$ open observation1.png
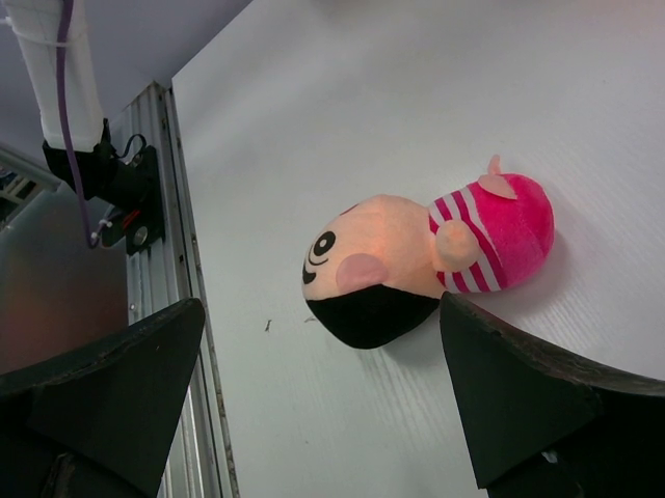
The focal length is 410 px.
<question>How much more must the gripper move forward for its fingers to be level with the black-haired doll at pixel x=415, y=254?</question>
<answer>~7.9 cm</answer>
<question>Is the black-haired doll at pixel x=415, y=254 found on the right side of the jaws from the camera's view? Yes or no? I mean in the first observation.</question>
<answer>Yes</answer>
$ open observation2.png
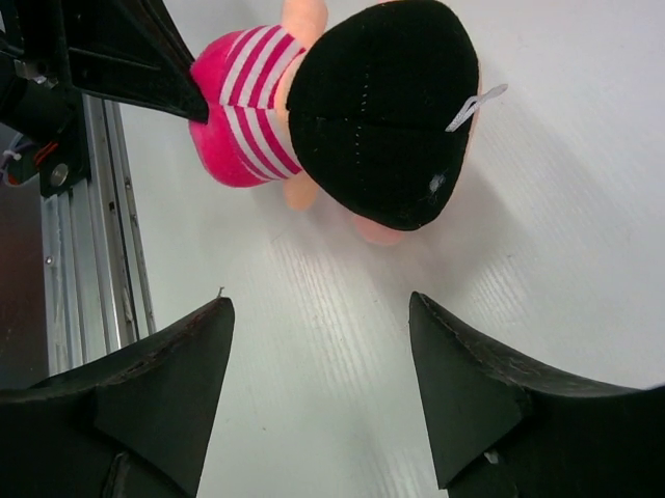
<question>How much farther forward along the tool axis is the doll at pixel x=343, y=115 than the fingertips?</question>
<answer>~7.9 cm</answer>
